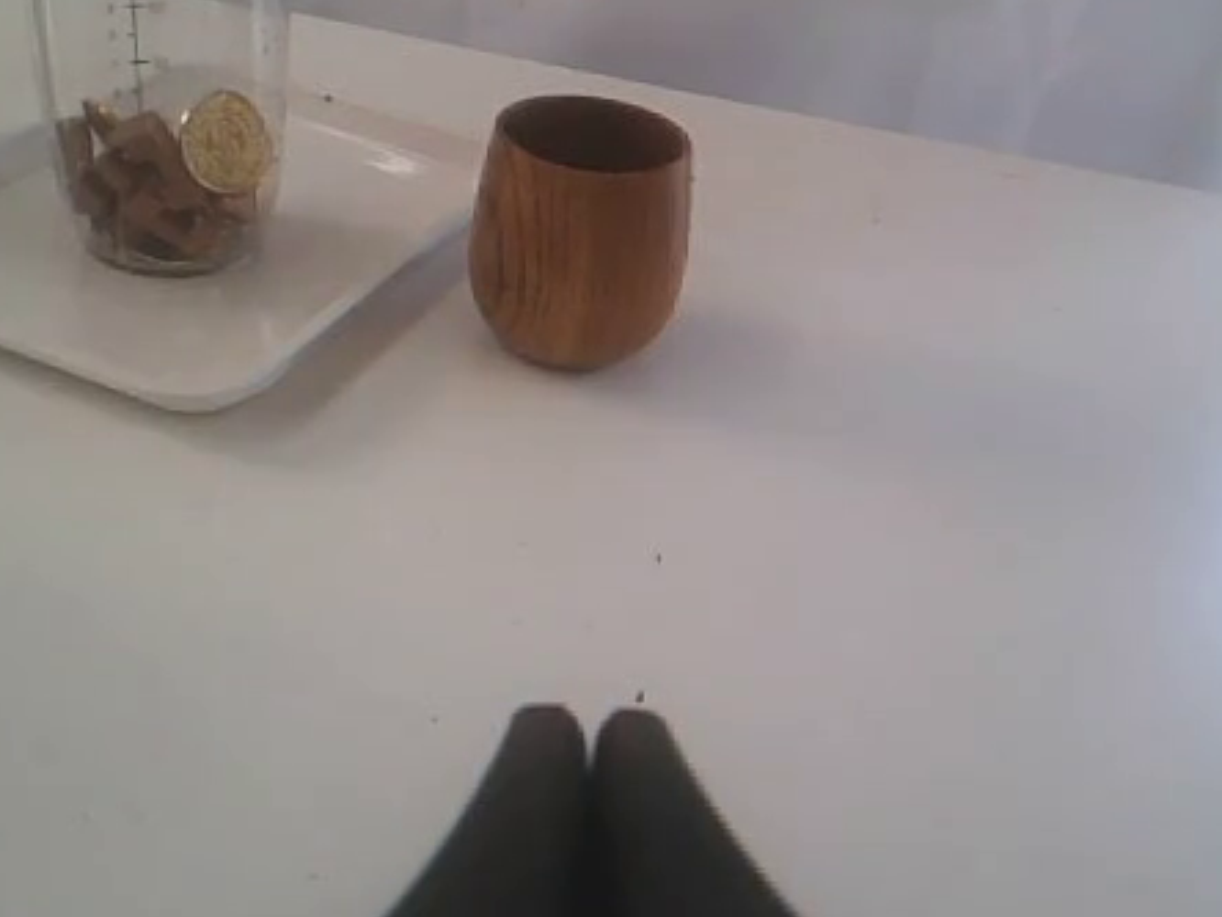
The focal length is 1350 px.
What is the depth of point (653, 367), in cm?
48.4
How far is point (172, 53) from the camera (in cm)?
41.8
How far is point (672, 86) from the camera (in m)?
0.74
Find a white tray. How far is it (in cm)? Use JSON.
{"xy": [4, 254], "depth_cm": 49.4}
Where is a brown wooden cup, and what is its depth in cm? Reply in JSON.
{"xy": [579, 235], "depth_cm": 42.3}
